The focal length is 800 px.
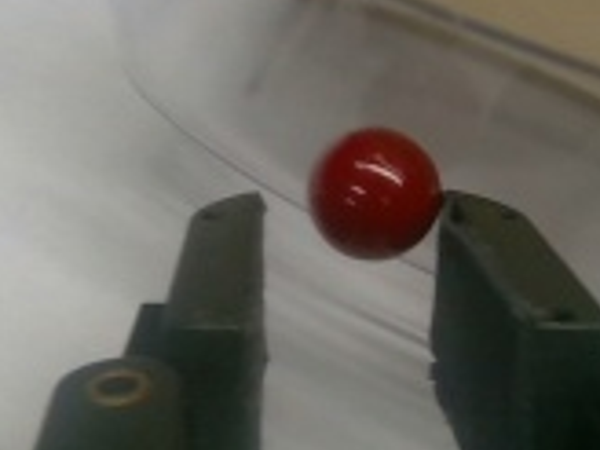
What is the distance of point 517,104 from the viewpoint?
18.0 centimetres

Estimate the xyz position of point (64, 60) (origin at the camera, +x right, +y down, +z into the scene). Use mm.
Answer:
(-55, -39, 184)

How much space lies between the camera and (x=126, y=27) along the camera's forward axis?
189mm

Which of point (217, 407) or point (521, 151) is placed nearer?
point (217, 407)

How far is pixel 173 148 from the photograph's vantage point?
0.568 ft

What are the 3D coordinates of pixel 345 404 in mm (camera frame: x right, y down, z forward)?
(8, 33, 147)

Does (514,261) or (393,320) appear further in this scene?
(393,320)

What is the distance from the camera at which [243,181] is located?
0.557 ft

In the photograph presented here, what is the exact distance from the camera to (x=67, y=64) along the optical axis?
18.4 cm

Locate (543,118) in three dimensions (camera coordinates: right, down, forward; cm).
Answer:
(5.4, -2.4, 17.8)

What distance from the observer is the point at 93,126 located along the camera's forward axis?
17.6cm

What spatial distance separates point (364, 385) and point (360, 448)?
11mm

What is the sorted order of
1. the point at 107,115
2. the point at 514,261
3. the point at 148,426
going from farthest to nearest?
the point at 107,115 → the point at 514,261 → the point at 148,426

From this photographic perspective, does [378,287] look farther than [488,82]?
No

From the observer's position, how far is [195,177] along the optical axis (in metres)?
0.17

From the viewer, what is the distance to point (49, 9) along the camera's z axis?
0.19m

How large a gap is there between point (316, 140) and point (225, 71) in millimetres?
28

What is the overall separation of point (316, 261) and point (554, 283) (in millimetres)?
84

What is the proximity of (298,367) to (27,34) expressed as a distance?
104mm

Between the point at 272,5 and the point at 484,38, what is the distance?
5.5 cm

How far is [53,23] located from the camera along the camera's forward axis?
0.622 feet

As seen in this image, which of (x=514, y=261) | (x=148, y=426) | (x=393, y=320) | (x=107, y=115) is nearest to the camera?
(x=148, y=426)
